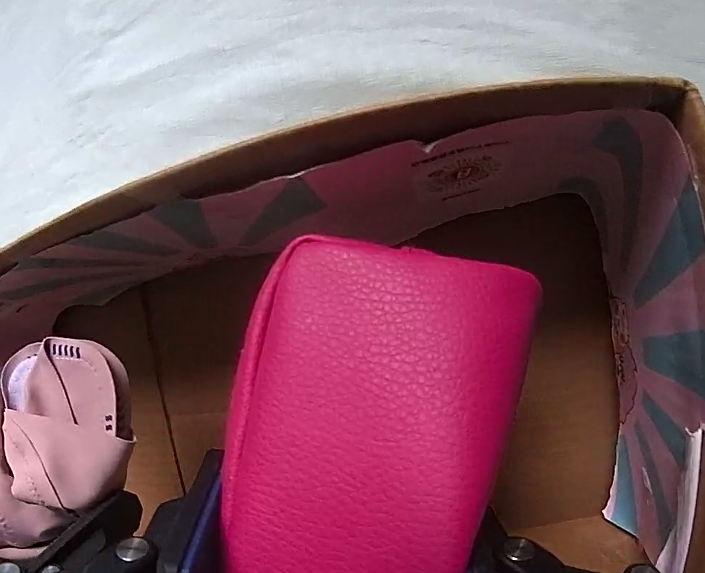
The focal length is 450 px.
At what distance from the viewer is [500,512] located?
166mm

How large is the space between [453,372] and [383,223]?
0.075m

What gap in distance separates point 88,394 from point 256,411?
8.5cm

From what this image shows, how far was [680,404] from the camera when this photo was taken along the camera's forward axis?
0.097m

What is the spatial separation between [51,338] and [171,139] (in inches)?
4.80

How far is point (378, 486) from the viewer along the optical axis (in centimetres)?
7.7

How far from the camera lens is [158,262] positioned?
170mm

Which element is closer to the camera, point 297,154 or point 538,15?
point 297,154

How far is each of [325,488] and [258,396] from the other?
22mm

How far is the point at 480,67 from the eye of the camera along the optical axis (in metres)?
0.173

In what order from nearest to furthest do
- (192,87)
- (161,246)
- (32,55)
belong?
(161,246) → (192,87) → (32,55)

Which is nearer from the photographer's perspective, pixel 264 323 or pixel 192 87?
pixel 264 323

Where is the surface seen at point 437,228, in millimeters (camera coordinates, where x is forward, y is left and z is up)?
(174, -33, 23)

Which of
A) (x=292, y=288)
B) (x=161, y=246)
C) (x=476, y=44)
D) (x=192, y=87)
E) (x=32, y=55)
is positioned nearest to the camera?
(x=292, y=288)

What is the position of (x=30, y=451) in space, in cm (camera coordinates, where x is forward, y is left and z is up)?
(11.5, 10.9, -5.2)

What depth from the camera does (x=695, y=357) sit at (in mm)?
88

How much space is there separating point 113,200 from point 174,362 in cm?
11.7

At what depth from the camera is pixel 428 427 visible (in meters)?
0.079

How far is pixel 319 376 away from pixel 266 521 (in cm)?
3.1

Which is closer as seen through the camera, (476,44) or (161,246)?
(161,246)

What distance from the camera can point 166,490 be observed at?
20.6 cm

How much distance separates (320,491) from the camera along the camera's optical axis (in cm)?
7.8

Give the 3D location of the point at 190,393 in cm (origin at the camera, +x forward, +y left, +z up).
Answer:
(20.3, 7.8, -5.1)
